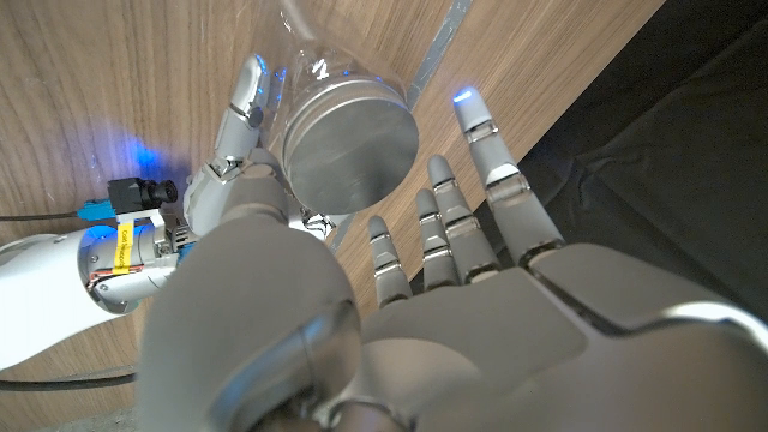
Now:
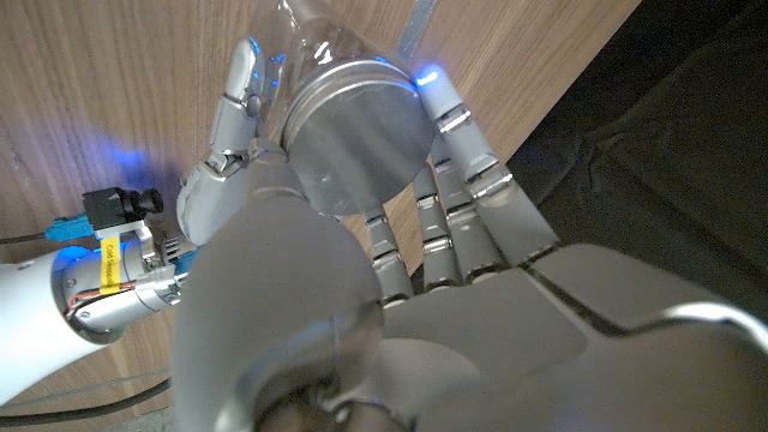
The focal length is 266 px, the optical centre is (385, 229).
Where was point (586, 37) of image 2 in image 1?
[579, 72]
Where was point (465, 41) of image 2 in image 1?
[473, 73]
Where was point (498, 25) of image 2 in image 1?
[503, 61]
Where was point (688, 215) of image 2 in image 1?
[663, 233]
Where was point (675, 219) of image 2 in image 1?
[652, 235]
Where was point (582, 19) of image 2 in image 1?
[576, 57]
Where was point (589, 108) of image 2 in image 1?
[582, 133]
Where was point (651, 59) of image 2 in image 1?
[636, 93]
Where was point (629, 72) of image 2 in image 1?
[617, 103]
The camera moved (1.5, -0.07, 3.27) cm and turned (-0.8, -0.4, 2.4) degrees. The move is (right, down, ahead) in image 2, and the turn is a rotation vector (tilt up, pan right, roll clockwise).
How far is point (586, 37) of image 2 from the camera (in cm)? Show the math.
Same point in image 1: (579, 72)
Lens distortion: small, but non-square pixels can throw off triangulation
Depth by eye ≈ 27.3 cm
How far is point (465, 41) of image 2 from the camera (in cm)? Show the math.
Same point in image 1: (473, 73)
Lens distortion: small, but non-square pixels can throw off triangulation
Depth by eye ≈ 23.2 cm
